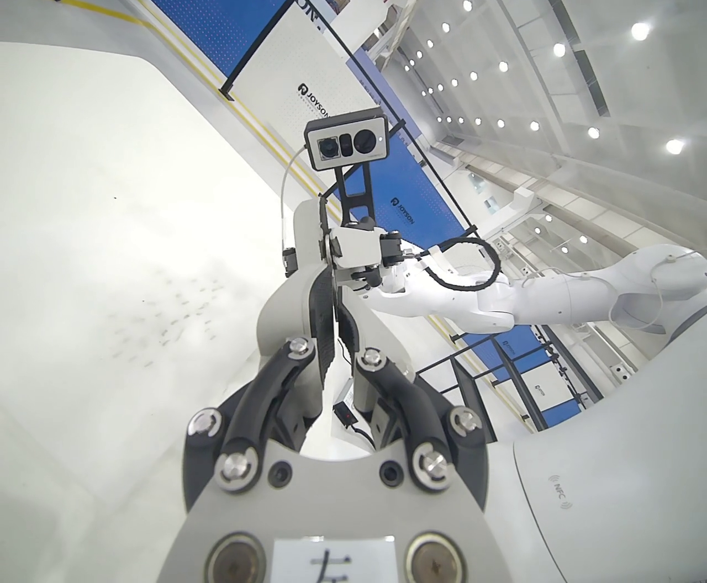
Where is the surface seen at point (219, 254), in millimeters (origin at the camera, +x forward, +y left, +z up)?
(351, 167, 48)

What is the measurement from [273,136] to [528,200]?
18.664 feet

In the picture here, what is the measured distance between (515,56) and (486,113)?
1518 millimetres

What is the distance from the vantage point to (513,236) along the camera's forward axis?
20.532 feet

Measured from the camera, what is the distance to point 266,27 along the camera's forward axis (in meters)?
2.063

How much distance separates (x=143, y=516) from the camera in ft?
0.532

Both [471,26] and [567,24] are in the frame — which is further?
[471,26]

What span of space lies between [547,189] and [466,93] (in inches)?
130.82

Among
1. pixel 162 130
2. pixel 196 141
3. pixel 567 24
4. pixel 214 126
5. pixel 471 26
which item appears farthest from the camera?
pixel 471 26

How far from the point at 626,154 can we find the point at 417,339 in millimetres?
5958

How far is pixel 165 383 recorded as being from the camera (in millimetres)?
218

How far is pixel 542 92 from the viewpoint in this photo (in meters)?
5.581

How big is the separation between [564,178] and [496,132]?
7.229ft

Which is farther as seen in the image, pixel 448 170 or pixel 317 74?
pixel 448 170

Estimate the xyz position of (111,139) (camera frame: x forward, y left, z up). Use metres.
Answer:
(0.300, 0.283, 0.184)

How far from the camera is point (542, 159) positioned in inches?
248.98

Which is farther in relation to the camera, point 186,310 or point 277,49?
point 277,49

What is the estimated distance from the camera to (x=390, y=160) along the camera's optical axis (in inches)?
105.63

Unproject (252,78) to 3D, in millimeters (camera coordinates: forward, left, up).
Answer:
(2295, 829, 1924)

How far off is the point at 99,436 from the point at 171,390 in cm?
5.8

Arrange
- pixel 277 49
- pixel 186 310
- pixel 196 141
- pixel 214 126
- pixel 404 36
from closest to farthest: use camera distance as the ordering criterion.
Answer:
pixel 186 310 < pixel 196 141 < pixel 214 126 < pixel 277 49 < pixel 404 36

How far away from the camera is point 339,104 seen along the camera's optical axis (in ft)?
7.969

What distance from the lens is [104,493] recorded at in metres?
0.153
